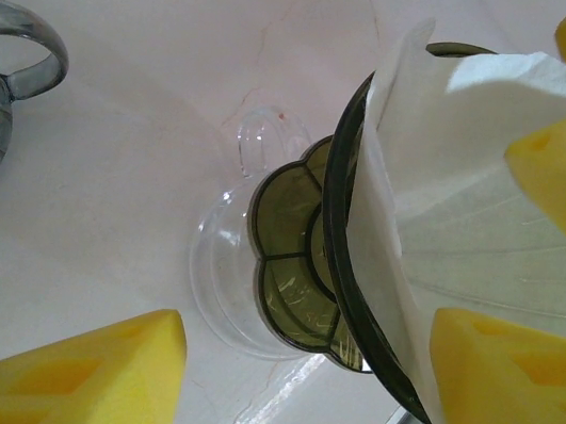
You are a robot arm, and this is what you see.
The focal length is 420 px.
### If the white paper coffee filter at pixel (471, 163) were pushed toward the right edge of the photo, would it get horizontally farther from the handle at pixel (38, 79)?
yes

### In a vertically flipped version of this photo, is the white paper coffee filter at pixel (471, 163) on the left or right?
right

### Pulling the handle at pixel (38, 79) toward the side edge of the photo it's farthest from: left or right?
right

